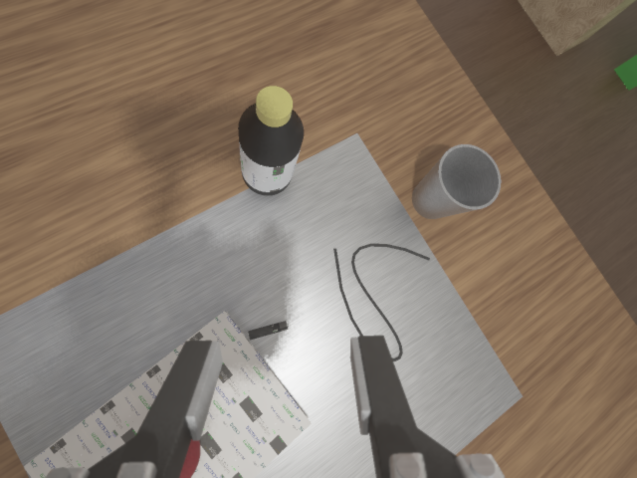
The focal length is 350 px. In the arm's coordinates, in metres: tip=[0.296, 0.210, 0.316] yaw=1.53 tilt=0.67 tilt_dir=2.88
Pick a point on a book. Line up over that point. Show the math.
Book: pixel (231, 426)
Going straight down, the gripper lands at: (261, 317)
Gap right in the picture ≈ -0.031 m
Gap up in the picture ≈ -0.107 m
Picture right, in the arm's axes = (cos(yaw), sin(yaw)) = (cos(1.53), sin(1.53)) = (0.041, 0.999)
Picture up, in the arm's axes = (-sin(yaw), cos(yaw)) = (-0.999, 0.041)
Move = gap right × picture right + gap up × picture up = -0.031 × (0.041, 0.999) + (-0.107) × (-0.999, 0.041) = (0.106, -0.035) m
Goal = tip + move = (0.296, 0.210) + (0.106, -0.035) = (0.402, 0.175) m
Length of the move = √(0.106² + (-0.035)²) = 0.112 m
Already lined up (within 0.02 m)? 0.112 ≥ 0.02, so no
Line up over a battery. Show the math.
Battery: pixel (268, 330)
Going straight down, the gripper lands at: (261, 317)
Gap right in the picture ≈ 0.008 m
Gap up in the picture ≈ -0.014 m
Picture right, in the arm's axes = (cos(yaw), sin(yaw)) = (cos(1.53), sin(1.53)) = (0.041, 0.999)
Picture up, in the arm's axes = (-sin(yaw), cos(yaw)) = (-0.999, 0.041)
Move = gap right × picture right + gap up × picture up = 0.008 × (0.041, 0.999) + (-0.014) × (-0.999, 0.041) = (0.014, 0.007) m
Goal = tip + move = (0.296, 0.210) + (0.014, 0.007) = (0.310, 0.217) m
Length of the move = √(0.014² + 0.007²) = 0.016 m
Already lined up (within 0.02 m)? 0.016 < 0.02, so yes
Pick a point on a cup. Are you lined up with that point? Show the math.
Cup: pixel (461, 181)
Going straight down, the gripper lands at: (261, 317)
Gap right in the picture ≈ 0.249 m
Gap up in the picture ≈ 0.160 m
Picture right, in the arm's axes = (cos(yaw), sin(yaw)) = (cos(1.53), sin(1.53)) = (0.041, 0.999)
Picture up, in the arm's axes = (-sin(yaw), cos(yaw)) = (-0.999, 0.041)
Move = gap right × picture right + gap up × picture up = 0.249 × (0.041, 0.999) + 0.160 × (-0.999, 0.041) = (-0.150, 0.255) m
Goal = tip + move = (0.296, 0.210) + (-0.150, 0.255) = (0.146, 0.465) m
Length of the move = √((-0.150)² + 0.255²) = 0.296 m
Lined up (within 0.02 m)? 0.296 ≥ 0.02, so no
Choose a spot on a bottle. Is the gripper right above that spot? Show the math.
Bottle: pixel (270, 141)
Going straight down, the gripper lands at: (261, 317)
Gap right in the picture ≈ 0.005 m
Gap up in the picture ≈ 0.156 m
Picture right, in the arm's axes = (cos(yaw), sin(yaw)) = (cos(1.53), sin(1.53)) = (0.041, 0.999)
Picture up, in the arm's axes = (-sin(yaw), cos(yaw)) = (-0.999, 0.041)
Move = gap right × picture right + gap up × picture up = 0.005 × (0.041, 0.999) + 0.156 × (-0.999, 0.041) = (-0.156, 0.011) m
Goal = tip + move = (0.296, 0.210) + (-0.156, 0.011) = (0.140, 0.221) m
Length of the move = √((-0.156)² + 0.011²) = 0.156 m
Lined up (within 0.02 m)? 0.156 ≥ 0.02, so no
